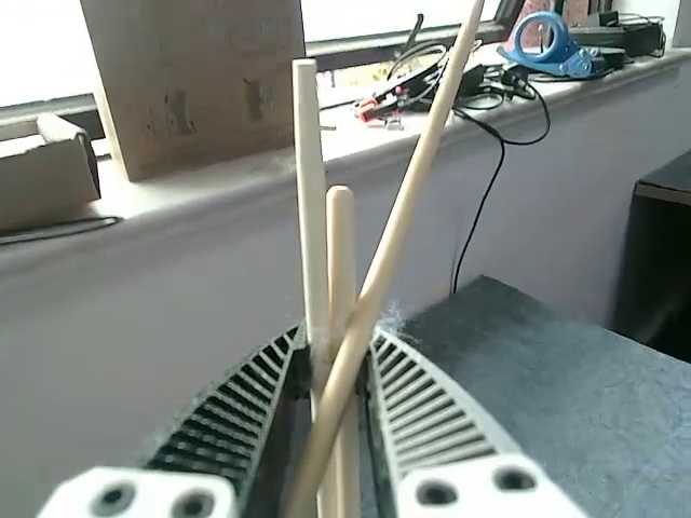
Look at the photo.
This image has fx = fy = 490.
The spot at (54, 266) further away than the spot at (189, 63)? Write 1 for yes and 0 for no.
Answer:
0
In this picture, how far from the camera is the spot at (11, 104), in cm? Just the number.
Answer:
50
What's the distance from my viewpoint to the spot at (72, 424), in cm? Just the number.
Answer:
40
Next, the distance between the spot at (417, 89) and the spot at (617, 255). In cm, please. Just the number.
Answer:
75
